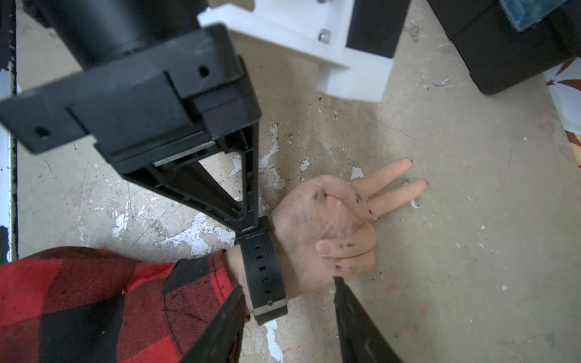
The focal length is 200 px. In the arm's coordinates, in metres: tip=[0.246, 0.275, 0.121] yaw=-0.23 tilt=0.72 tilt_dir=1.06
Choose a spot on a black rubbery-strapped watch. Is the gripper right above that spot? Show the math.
Black rubbery-strapped watch: pixel (259, 253)
Where the gripper would land: (277, 279)
Error right in the picture ≈ -0.011 m
Error up in the picture ≈ 0.014 m
Picture right, in the arm's axes = (cos(yaw), sin(yaw)) = (cos(-0.23), sin(-0.23)) = (0.974, -0.228)
Picture up, in the arm's axes = (-sin(yaw), cos(yaw)) = (0.228, 0.974)
Move = error right × picture right + error up × picture up = -0.011 × (0.974, -0.228) + 0.014 × (0.228, 0.974) = (-0.008, 0.016) m
Target = tip + move = (0.246, 0.275) + (-0.008, 0.016) = (0.238, 0.291) m
Length of the move = √((-0.008)² + 0.016²) = 0.018 m
Lined up (within 0.02 m)? 0.018 < 0.02, so yes
